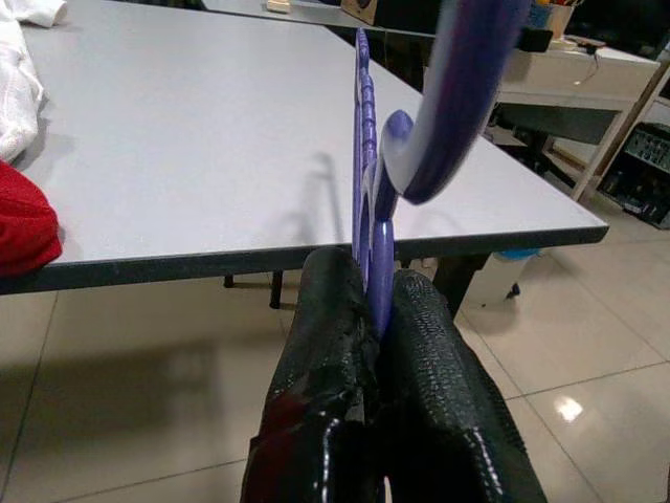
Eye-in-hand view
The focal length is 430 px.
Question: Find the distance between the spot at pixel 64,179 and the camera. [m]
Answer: 0.26 m

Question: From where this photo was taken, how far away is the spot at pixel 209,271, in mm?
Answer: 231 mm

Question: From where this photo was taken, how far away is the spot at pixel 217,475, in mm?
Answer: 798 mm

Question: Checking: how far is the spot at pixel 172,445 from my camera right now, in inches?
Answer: 32 in

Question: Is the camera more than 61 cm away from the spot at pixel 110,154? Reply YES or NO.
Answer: NO

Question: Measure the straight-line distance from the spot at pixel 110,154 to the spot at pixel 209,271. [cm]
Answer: 13 cm

